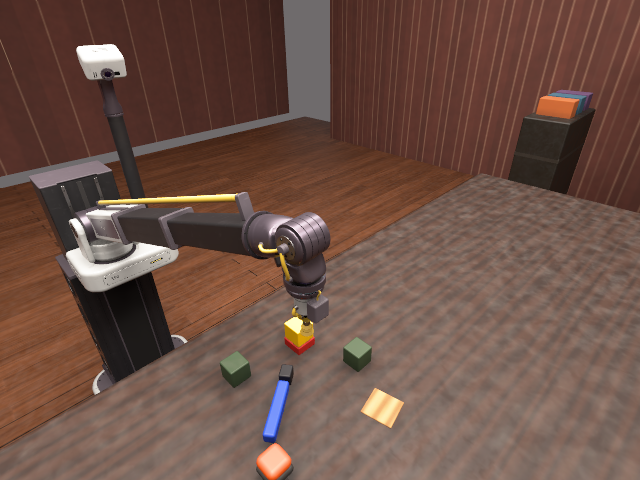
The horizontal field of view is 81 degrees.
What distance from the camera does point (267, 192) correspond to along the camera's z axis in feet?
14.456

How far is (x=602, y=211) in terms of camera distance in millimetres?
1561

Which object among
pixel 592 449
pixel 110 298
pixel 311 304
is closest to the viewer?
pixel 311 304

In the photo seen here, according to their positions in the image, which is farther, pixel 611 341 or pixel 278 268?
pixel 278 268

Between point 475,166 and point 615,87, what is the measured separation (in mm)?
1537

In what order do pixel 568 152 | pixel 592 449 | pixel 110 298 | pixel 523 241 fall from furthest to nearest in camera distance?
pixel 568 152 > pixel 110 298 > pixel 523 241 > pixel 592 449

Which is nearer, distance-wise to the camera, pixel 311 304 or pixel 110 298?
pixel 311 304

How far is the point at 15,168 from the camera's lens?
5.095m

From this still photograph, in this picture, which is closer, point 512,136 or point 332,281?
point 332,281

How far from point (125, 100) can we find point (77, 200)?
521.2 cm

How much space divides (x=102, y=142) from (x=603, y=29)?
6.330 m

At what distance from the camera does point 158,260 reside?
1.435 metres

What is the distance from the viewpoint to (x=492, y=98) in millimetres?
4250

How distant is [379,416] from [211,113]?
271.62 inches

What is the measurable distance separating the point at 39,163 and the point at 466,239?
6017 mm

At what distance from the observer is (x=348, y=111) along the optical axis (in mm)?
5820

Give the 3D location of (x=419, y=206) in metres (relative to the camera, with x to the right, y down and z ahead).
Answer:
(1.064, -0.358, 4.014)

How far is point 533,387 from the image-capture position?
2.743 feet

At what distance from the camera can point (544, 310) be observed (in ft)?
3.447

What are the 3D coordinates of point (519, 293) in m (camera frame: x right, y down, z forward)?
(0.593, 0.159, 1.116)

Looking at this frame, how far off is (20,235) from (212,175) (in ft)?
6.968

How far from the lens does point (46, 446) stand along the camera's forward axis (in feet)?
2.428

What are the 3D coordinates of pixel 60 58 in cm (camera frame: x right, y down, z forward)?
(-346.8, -242.6, 501.4)
